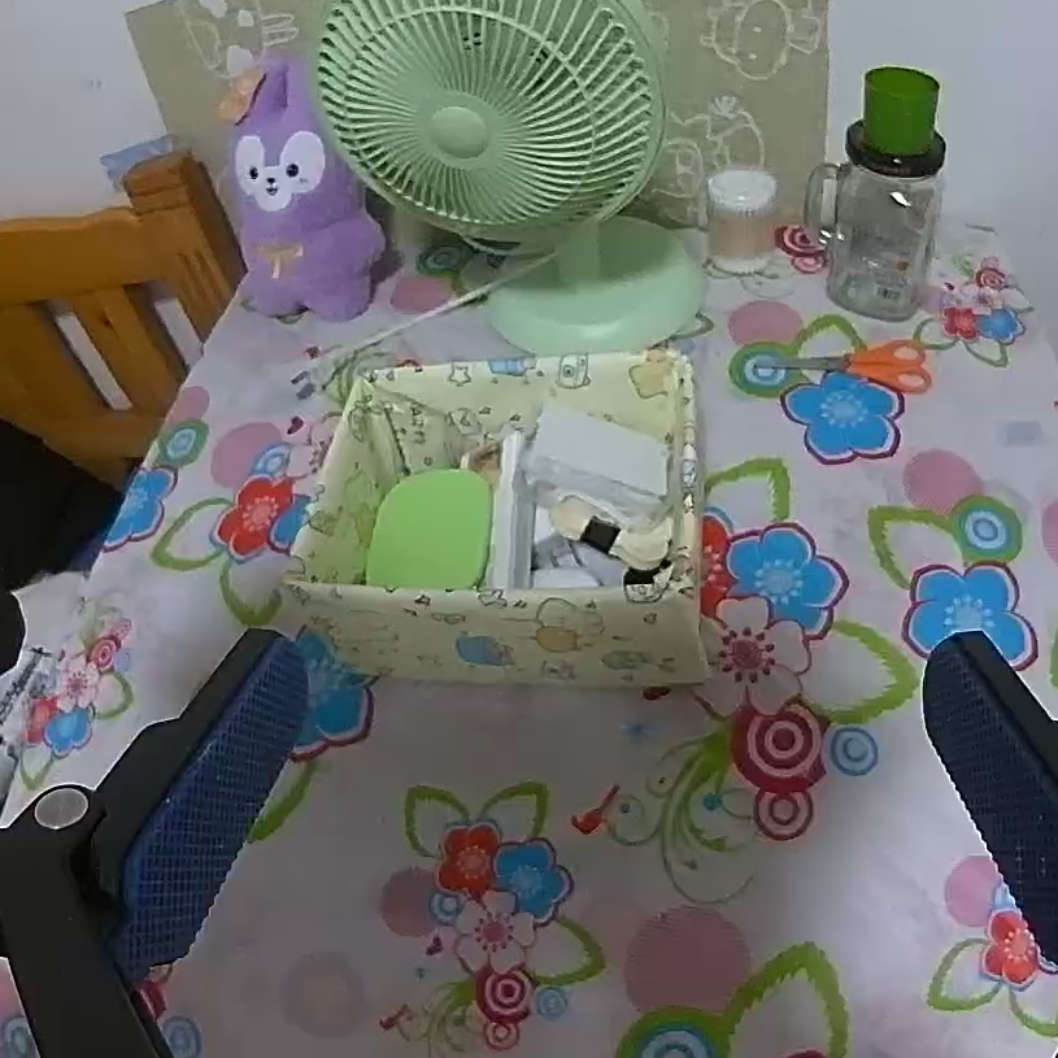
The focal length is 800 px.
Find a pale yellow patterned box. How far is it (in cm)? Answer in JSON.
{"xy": [406, 416], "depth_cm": 47.3}
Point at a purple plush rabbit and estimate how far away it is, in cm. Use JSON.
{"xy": [312, 240], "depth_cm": 60.6}
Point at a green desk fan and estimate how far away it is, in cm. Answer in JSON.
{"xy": [486, 65], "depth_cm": 38.1}
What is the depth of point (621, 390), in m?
0.448
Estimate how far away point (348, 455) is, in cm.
42.3
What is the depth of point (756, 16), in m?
0.560
